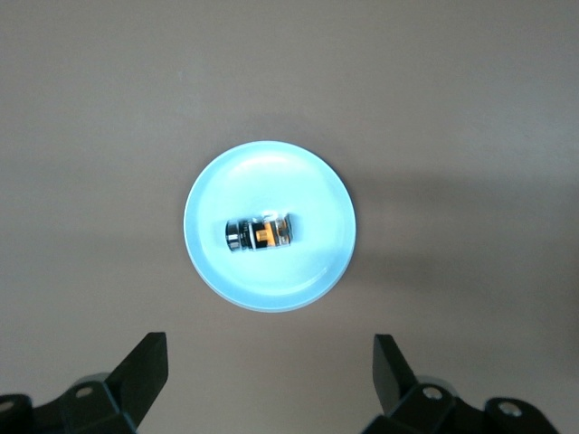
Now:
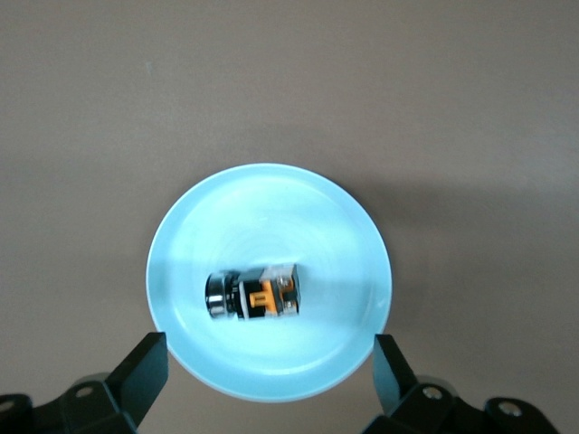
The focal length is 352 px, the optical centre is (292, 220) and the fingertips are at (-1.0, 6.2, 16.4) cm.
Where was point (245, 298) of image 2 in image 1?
[253, 235]
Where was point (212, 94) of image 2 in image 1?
[225, 93]
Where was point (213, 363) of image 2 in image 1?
[233, 286]
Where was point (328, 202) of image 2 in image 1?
[312, 169]
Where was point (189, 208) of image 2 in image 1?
[212, 175]
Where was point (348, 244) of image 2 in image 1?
[326, 200]
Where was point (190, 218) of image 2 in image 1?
[212, 182]
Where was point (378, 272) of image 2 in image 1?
[347, 220]
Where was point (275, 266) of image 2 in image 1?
[274, 214]
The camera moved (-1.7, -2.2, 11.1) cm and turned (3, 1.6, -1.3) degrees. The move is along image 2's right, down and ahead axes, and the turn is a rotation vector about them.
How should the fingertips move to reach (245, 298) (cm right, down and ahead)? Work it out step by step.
Same point in image 1: (253, 235)
Lens distortion: small
Corrected for the turn = (253, 235) rotated by (-3, -1.6, 1.3) degrees = (242, 253)
Disparity in y = 253 - 298 = -45 px
Pixels from centre = 253 - 220 = 33 px
Depth = (focal length × move down - pixels from centre × move ahead) / disparity = (352 × (-2.2) - 33 × 11.1) / (-45) = (-774.4 - 366.3) / (-45) = -1140.7 / (-45) = 25.3 cm
Right of the camera = (x - centre x) × depth / focal length = (245 - 292) × 25.3 / 352 = -3.4 cm
Down from the camera = (y - centre y) × depth / focal length = (298 - 220) × 25.3 / 352 = 5.6 cm
Offset = (right, down, depth) - fingertips = (-3.4, 5.6, 25.3) - (-1.0, 6.2, 16.4) = (-2.4, -0.6, 8.9) cm
Would the fingertips close on that exact spot? no
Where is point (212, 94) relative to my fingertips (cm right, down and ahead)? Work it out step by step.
Same point in image 1: (225, 93)
Lens distortion: small
Corrected for the turn = (225, 93) rotated by (-3, -1.6, 1.3) degrees = (219, 111)
Disparity in y = 111 - 94 = 17 px
Pixels from centre = 111 - 220 = -109 px
Depth = (focal length × move down - pixels from centre × move ahead) / disparity = (352 × (-2.2) - (-109) × 11.1) / 17 = (-774.4 - (-1209.9)) / 17 = 435.5 / 17 = 25.6 cm
Right of the camera ≈ -5.9 cm
Down from the camera ≈ -9.3 cm
Offset = (right, down, depth) - fingertips = (-5.9, -9.3, 25.6) - (-1.0, 6.2, 16.4) = (-4.9, -15.5, 9.2) cm
Would the fingertips close on that exact spot? no
